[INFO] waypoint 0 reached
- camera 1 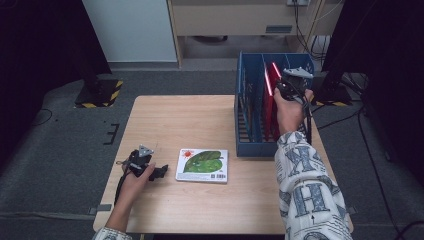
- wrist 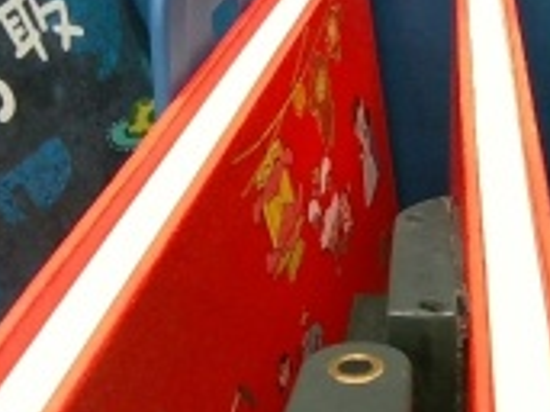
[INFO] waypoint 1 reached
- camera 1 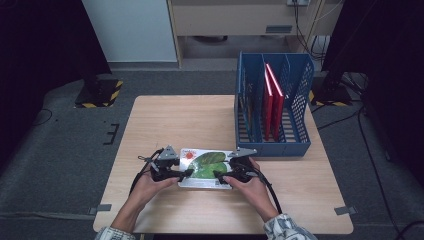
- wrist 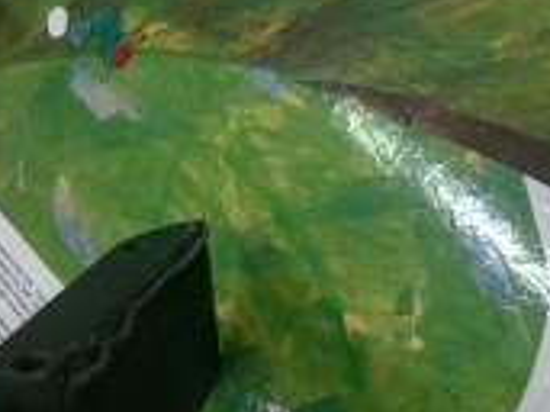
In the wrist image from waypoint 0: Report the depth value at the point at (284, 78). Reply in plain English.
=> Judging by eye, the point at (284, 78) is 11.9cm from the camera.
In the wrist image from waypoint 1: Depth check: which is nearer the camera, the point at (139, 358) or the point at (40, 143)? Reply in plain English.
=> Of the point at (139, 358) and the point at (40, 143), nearest the camera position is the point at (139, 358).
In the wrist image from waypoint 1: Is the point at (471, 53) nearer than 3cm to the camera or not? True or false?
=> false
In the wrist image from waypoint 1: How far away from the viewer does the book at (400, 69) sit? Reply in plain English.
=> The distance from the camera to the book at (400, 69) comes out to 8.3cm.
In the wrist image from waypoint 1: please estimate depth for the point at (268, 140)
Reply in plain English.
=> The point at (268, 140) sits 9.3cm from the camera.
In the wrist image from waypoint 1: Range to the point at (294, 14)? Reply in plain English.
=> In camera coordinates, the point at (294, 14) has a depth of 9.3cm.
